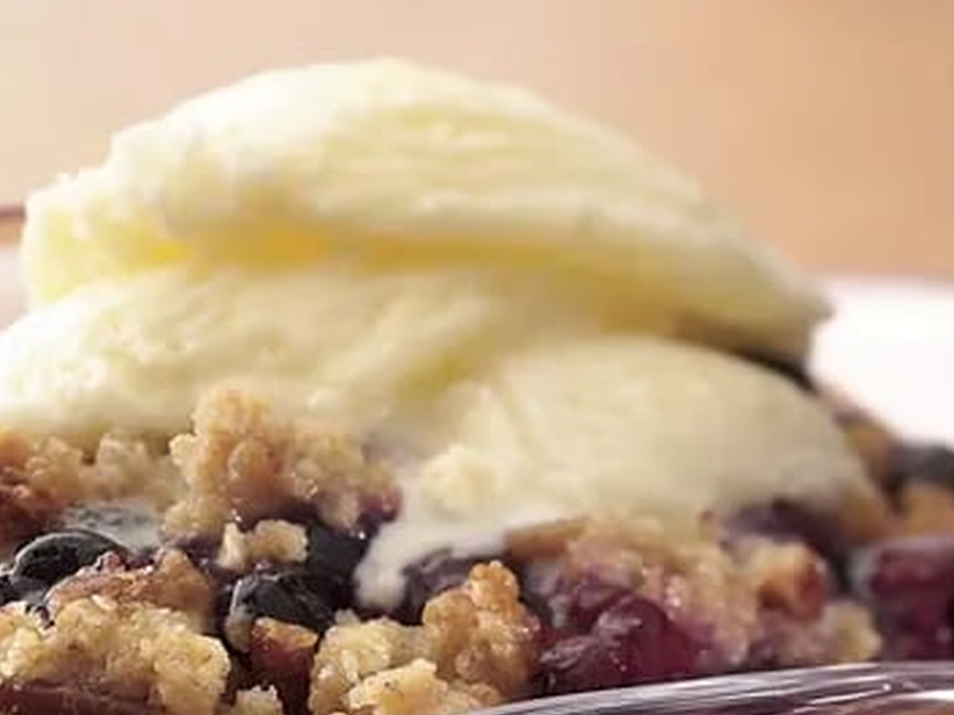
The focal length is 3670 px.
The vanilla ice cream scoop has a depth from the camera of 266 mm.
